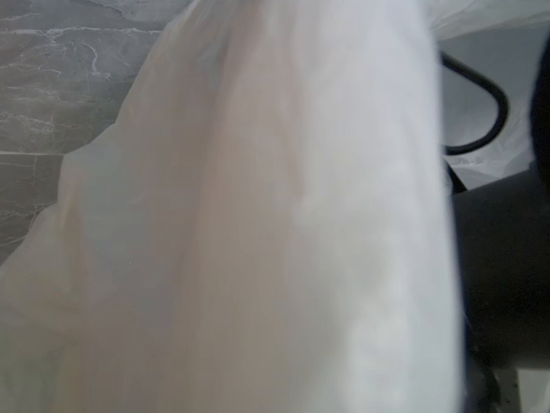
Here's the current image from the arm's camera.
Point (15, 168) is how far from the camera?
24.8 cm.

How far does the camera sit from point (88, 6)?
30.5 cm.

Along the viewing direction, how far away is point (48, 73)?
27.7 cm.

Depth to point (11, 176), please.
24.6 cm.

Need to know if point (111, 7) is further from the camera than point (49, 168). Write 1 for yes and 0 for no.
1

